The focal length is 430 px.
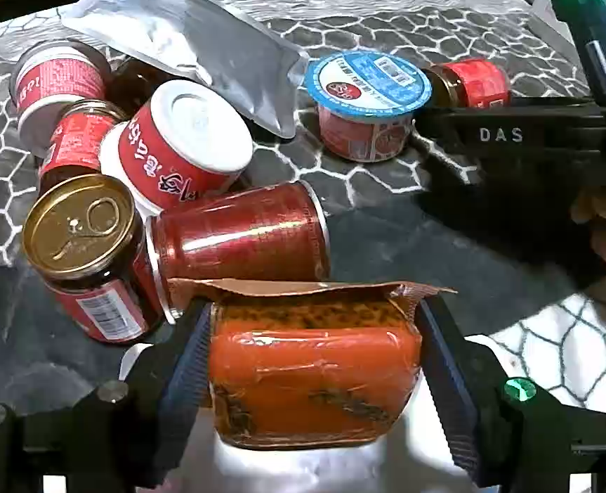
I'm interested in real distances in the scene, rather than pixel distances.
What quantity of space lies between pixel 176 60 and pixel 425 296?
0.207 metres

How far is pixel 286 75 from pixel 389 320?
24.8cm

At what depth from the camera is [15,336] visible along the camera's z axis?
17.7 cm

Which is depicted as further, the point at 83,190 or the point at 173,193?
the point at 173,193

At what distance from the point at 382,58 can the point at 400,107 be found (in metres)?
0.052

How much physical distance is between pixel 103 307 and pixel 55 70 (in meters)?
0.155

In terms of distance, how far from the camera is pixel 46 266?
0.141m

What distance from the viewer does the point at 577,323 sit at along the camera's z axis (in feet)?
0.648

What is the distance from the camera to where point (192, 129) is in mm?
189

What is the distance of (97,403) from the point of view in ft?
0.240

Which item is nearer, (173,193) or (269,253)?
(269,253)

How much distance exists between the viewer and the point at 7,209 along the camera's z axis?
222 millimetres

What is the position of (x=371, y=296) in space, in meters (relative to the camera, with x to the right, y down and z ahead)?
(0.018, 0.013, 0.115)

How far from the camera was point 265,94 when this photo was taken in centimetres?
27.5

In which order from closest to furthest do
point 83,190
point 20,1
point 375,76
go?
point 83,190 → point 375,76 → point 20,1

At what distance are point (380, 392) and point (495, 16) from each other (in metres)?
0.488

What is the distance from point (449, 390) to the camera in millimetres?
85

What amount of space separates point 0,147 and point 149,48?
0.139 meters

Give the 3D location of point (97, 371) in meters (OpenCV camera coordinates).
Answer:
(-0.091, 0.058, 0.173)

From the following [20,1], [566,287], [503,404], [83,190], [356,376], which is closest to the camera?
[503,404]

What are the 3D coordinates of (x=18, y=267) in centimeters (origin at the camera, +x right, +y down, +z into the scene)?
(-15.4, 1.6, 20.0)

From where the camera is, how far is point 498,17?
0.426m

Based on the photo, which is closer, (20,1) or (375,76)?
(375,76)
